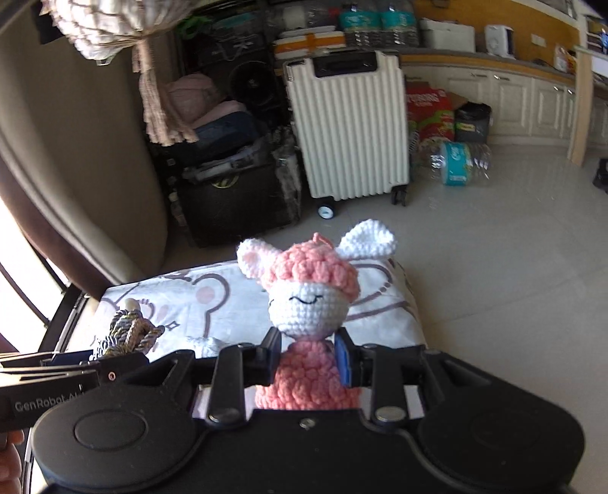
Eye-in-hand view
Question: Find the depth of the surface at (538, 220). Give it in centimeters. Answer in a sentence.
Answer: Relative to the camera, the surface at (538, 220) sits at a depth of 76.7cm.

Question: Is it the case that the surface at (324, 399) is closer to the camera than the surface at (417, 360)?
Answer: no

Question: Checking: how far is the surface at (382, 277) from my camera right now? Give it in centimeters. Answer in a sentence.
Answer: The surface at (382, 277) is at a depth of 50.4cm.

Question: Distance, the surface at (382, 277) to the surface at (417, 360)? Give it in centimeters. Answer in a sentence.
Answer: The surface at (417, 360) lies at a distance from the surface at (382, 277) of about 42.7cm.

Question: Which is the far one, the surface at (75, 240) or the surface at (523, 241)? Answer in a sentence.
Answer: Given the surface at (75, 240) and the surface at (523, 241), the farther one from the lens is the surface at (523, 241).

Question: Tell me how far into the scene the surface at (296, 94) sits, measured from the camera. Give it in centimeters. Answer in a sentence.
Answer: The surface at (296, 94) sits 70.5cm from the camera.

